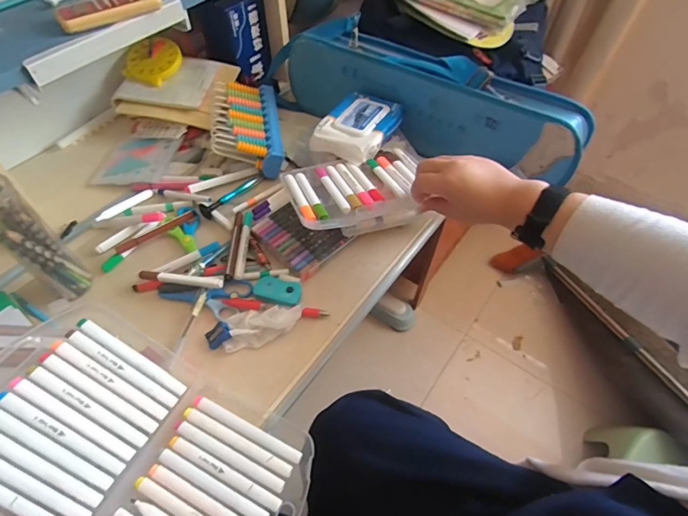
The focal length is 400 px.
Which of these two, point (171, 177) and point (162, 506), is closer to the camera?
point (162, 506)

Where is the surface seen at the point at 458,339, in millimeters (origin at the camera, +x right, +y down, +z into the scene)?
(332, 239, 1150)

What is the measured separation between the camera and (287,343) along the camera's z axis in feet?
1.68

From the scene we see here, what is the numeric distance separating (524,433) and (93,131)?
1164 millimetres

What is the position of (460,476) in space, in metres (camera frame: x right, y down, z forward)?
(0.134, 0.253, 0.446)

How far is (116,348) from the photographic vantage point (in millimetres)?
443

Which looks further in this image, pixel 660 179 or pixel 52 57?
pixel 660 179

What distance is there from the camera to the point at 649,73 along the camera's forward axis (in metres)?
1.13

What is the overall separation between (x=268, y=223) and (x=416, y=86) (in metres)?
0.32

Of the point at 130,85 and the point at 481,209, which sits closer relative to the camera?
the point at 481,209

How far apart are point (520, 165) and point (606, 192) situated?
97.4 cm

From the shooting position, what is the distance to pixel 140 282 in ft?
1.82

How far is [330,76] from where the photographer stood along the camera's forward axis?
71.7 centimetres

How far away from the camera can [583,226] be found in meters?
0.40

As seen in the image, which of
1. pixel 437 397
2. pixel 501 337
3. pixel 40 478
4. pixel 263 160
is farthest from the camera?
pixel 501 337

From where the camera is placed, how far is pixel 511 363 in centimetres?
109.0

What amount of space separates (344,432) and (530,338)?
2.639 feet

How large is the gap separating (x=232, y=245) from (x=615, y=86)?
1223 millimetres

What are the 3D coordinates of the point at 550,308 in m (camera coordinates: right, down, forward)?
(0.629, 0.158, 1.211)

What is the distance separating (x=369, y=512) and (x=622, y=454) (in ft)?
2.24

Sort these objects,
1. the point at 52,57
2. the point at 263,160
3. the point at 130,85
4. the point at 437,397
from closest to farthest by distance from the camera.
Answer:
1. the point at 52,57
2. the point at 263,160
3. the point at 130,85
4. the point at 437,397

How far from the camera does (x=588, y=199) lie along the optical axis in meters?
0.40

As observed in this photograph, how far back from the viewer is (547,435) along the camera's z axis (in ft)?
3.17
